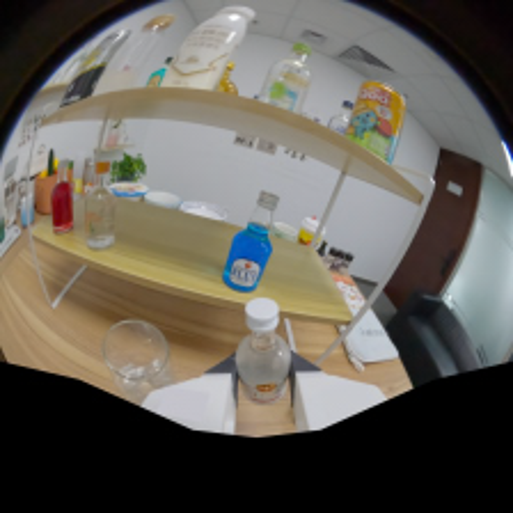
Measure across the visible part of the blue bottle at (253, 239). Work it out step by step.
Actual size ≈ 9.4 cm
Edge pixels: (240, 288), (267, 194)
Apparent size = √((267 − 240)² + (288 − 194)²) = 98 px
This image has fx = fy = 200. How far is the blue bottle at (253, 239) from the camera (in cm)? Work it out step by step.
Depth = focal length × actual size / apparent size = 200 × 9.4 / 98 = 19.2 cm
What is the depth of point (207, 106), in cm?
11.4
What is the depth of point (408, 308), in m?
1.37
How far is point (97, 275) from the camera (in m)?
0.33
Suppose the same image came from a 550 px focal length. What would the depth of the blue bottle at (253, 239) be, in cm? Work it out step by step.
Depth = focal length × actual size / apparent size = 550 × 9.4 / 98 = 52.8 cm
